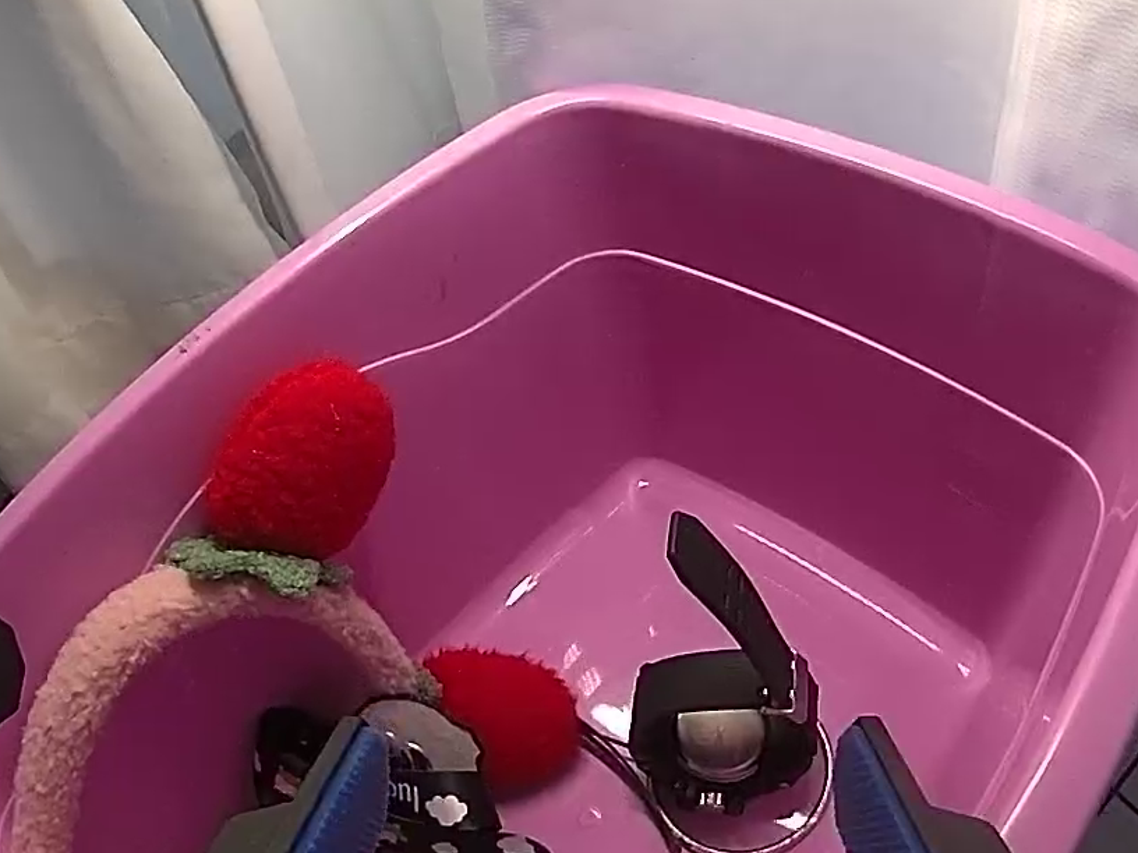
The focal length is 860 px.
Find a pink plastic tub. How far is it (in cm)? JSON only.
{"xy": [887, 174], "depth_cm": 22.5}
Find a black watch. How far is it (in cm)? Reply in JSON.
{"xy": [727, 718], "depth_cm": 29.1}
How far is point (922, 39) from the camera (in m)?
0.260
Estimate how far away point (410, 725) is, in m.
0.297
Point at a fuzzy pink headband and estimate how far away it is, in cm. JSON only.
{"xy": [120, 662], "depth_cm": 21.8}
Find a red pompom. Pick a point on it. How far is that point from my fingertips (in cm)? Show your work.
Where the fingertips would meet: pixel (617, 772), depth: about 12.9 cm
Red pompom: pixel (504, 711), depth: about 31.0 cm
Forward = object depth - fingertip depth = 31.0 - 12.9 = 18.1 cm
Right of the fingertips: about -4.0 cm
Down from the fingertips: about 2.8 cm
Distance = sqrt(forward^2 + right^2 + down^2) = sqrt(18.1^2 + (-4.0)^2 + 2.8^2) = 18.7 cm
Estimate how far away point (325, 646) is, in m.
0.287
